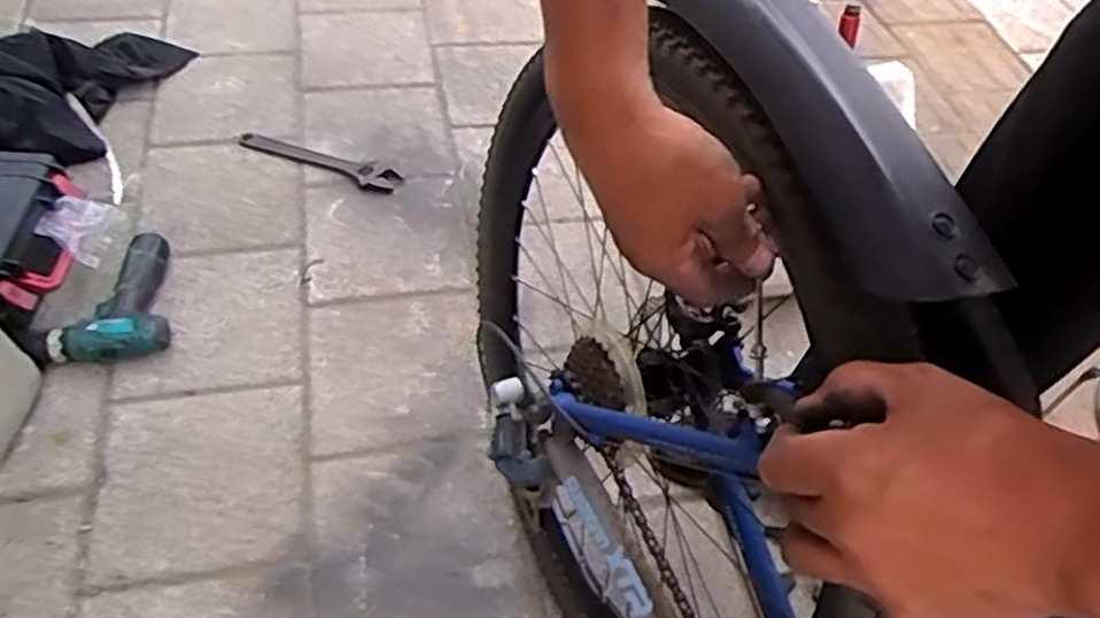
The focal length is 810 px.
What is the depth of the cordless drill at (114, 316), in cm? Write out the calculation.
Opposite edges: (164, 239), (54, 362)
Actual size ≈ 22.8 cm
Size in pixels = √((164 - 54)² + (362 - 239)²) = 165 px
Depth = focal length × actual size / size in pixels = 810 × 22.8 / 165 = 111.9 cm
